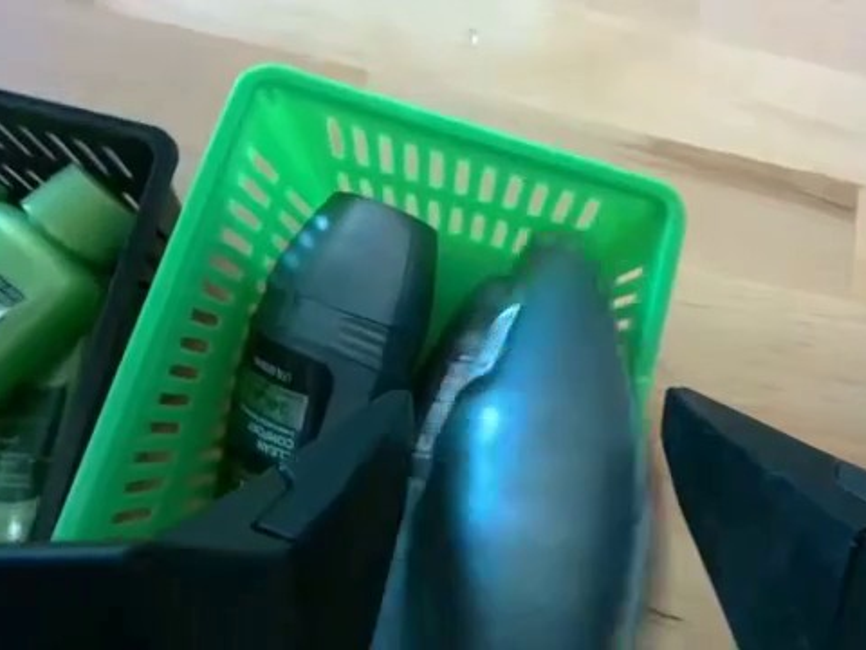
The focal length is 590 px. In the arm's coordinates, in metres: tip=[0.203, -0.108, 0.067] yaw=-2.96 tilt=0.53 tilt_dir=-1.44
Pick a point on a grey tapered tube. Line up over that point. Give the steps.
Grey tapered tube: pixel (525, 452)
Going straight down, the gripper lands at: (552, 423)
Gap right in the picture ≈ -0.005 m
Gap up in the picture ≈ -0.005 m
Picture right, in the arm's axes = (cos(yaw), sin(yaw)) = (cos(-2.96), sin(-2.96)) = (-0.984, -0.181)
Picture up, in the arm's axes = (-sin(yaw), cos(yaw)) = (0.181, -0.984)
Move = gap right × picture right + gap up × picture up = -0.005 × (-0.984, -0.181) + (-0.005) × (0.181, -0.984) = (0.004, 0.006) m
New position = tip + move = (0.203, -0.108) + (0.004, 0.006) = (0.207, -0.102) m
Length of the move = √(0.004² + 0.006²) = 0.007 m
Lined up to begin with (within 0.02 m)? 0.007 < 0.02, so yes
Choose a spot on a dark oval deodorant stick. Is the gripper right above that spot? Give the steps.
Dark oval deodorant stick: pixel (327, 334)
Going straight down, the gripper lands at: (552, 423)
Gap right in the picture ≈ -0.051 m
Gap up in the picture ≈ 0.021 m
Picture right, in the arm's axes = (cos(yaw), sin(yaw)) = (cos(-2.96), sin(-2.96)) = (-0.984, -0.181)
Picture up, in the arm's axes = (-sin(yaw), cos(yaw)) = (0.181, -0.984)
Move = gap right × picture right + gap up × picture up = -0.051 × (-0.984, -0.181) + 0.021 × (0.181, -0.984) = (0.054, -0.011) m
New position = tip + move = (0.203, -0.108) + (0.054, -0.011) = (0.257, -0.119) m
Length of the move = √(0.054² + (-0.011)²) = 0.055 m
Lined up (within 0.02 m)? 0.055 ≥ 0.02, so no
